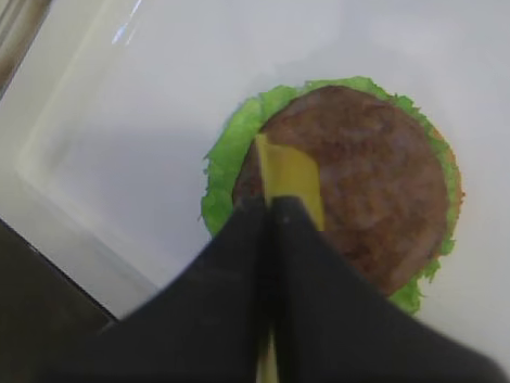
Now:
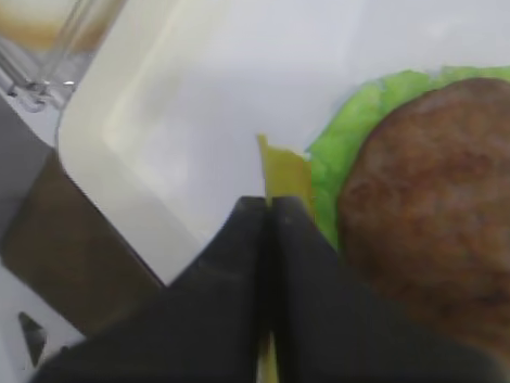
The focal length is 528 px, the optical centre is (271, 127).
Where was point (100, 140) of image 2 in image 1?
[12, 173]
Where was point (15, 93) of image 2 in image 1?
out of view
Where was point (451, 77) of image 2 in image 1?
[311, 88]
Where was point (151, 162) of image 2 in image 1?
[65, 187]
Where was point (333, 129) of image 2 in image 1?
[226, 137]
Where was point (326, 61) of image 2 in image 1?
[216, 83]
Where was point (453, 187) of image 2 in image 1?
[318, 170]
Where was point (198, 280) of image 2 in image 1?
on the gripper
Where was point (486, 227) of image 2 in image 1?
[345, 197]
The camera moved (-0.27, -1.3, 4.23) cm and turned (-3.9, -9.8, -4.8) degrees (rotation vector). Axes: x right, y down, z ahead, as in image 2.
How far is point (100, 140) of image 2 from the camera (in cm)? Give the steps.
Match in image 1: (12, 173)
Lens distortion: small
With the camera's turn undone = (12, 173) rotated by (3.9, 9.8, 4.8) degrees = (115, 118)
Shift in y = 118 − 140 = -22 px
Pixels from centre = 118 − 127 = -9 px
Depth = (focal length × move down − pixels from centre × move ahead) / shift = (528 × (-1.3) − (-9) × 4.23) / (-22) = (-686.4 − (-38.07)) / (-22) = -648.33 / (-22) = 29.5 cm
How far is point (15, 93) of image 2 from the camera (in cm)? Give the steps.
Match in image 1: out of view, so can't triangulate
Estimated depth ≈ 27.7 cm
